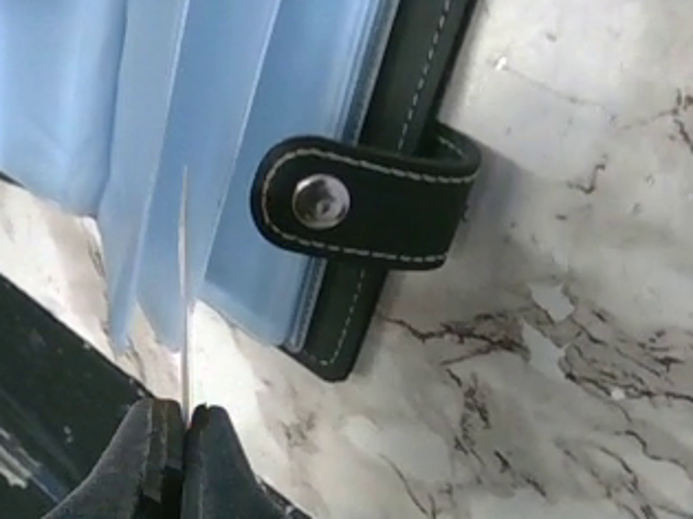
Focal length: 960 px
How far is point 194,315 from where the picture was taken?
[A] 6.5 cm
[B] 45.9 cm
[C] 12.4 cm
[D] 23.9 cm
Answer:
D
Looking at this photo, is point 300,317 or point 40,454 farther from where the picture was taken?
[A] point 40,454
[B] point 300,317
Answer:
A
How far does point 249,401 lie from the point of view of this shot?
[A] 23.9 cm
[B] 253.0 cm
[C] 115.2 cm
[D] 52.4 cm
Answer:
A
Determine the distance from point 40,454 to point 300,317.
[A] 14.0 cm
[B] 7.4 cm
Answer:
A
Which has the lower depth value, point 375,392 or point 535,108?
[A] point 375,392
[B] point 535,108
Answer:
B
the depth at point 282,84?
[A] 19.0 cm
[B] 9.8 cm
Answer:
A
